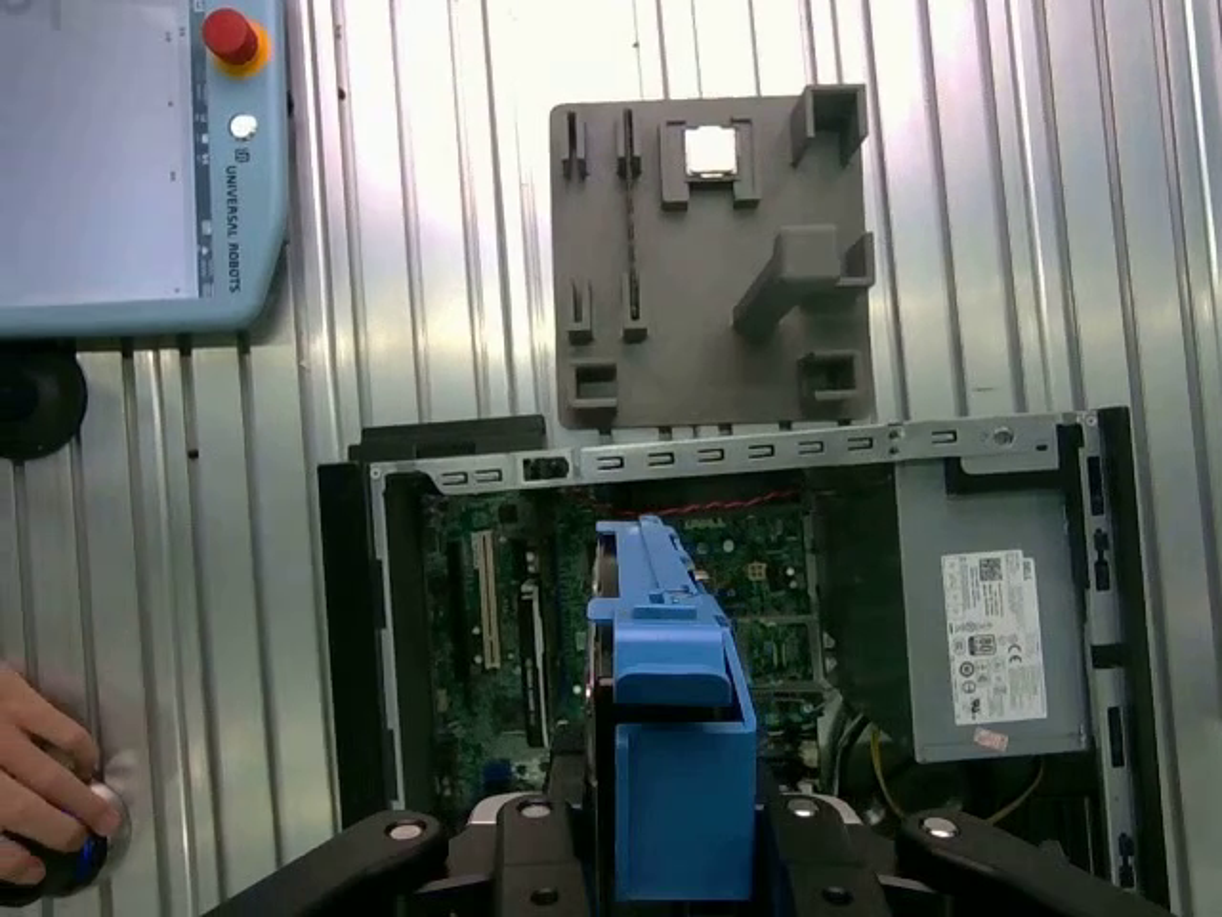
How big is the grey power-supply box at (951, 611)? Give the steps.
Real size ~ 13.5 cm
Edge pixels: (940, 463), (962, 758)
Apparent size = sqrt((962 - 940)**2 + (758 - 463)**2) = 296 px
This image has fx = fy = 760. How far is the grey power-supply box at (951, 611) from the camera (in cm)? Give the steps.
Depth = focal length * real size / apparent size = 760 * 13.5 / 296 = 34.7 cm
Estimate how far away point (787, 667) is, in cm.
48.1
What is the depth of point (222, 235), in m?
0.476
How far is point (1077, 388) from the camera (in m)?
0.509
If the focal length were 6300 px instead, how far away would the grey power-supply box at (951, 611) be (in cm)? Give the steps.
Depth = focal length * real size / apparent size = 6300 * 13.5 / 296 = 287.3 cm
